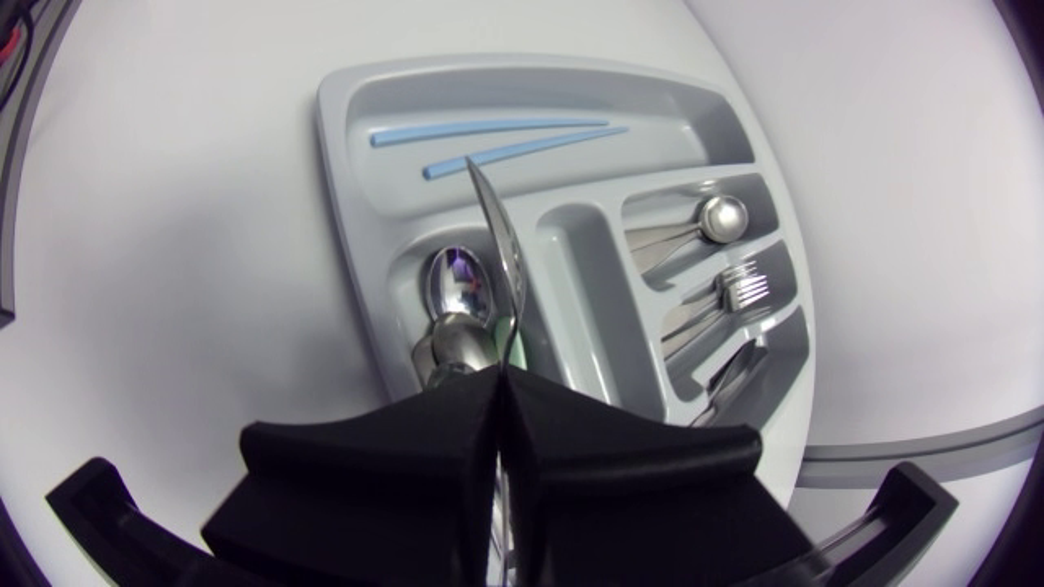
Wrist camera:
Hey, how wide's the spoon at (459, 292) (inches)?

Approximately 1.1 in.

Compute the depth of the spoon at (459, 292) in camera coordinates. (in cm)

Approximately 16.2 cm.

